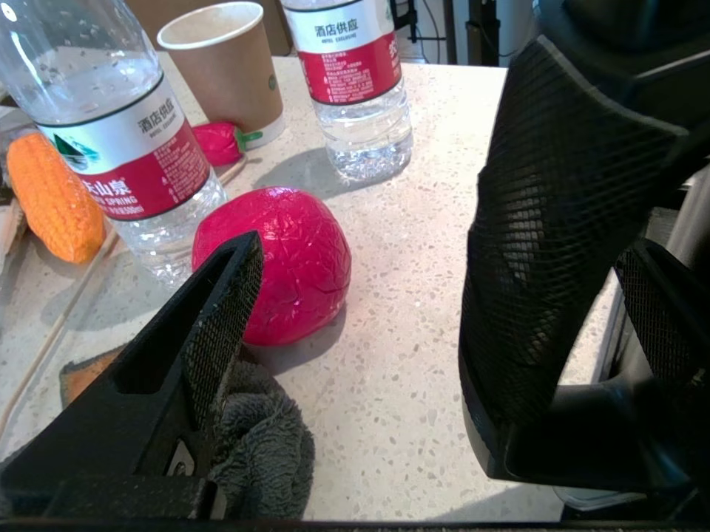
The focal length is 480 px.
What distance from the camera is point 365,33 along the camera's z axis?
27.9 cm

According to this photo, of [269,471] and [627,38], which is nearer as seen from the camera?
[627,38]

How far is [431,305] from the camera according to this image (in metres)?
0.260

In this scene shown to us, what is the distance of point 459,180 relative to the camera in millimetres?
331

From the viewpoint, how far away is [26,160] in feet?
1.205

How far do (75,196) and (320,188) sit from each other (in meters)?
0.167

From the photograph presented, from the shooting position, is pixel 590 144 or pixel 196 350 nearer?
pixel 590 144

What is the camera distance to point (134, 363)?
0.277 feet

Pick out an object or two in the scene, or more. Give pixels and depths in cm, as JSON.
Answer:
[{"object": "table", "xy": [399, 414], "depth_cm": 22.1}, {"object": "grey cloth", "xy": [262, 451], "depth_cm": 19.0}, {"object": "red foil ball", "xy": [281, 263], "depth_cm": 21.7}, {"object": "paper cup", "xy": [226, 67], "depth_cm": 36.4}]

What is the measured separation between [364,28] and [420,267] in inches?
5.56

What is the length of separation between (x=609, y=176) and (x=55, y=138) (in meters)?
0.247

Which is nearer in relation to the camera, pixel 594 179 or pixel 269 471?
pixel 594 179

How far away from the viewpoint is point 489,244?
0.084 meters

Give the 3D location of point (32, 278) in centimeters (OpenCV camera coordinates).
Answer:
(-21.9, 0.9, 34.9)

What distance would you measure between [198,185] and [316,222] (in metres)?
0.084

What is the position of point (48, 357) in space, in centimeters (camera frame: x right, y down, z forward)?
(-17.6, 5.3, 29.2)

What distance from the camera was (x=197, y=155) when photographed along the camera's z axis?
0.271 metres

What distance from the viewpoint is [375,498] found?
7.83 inches
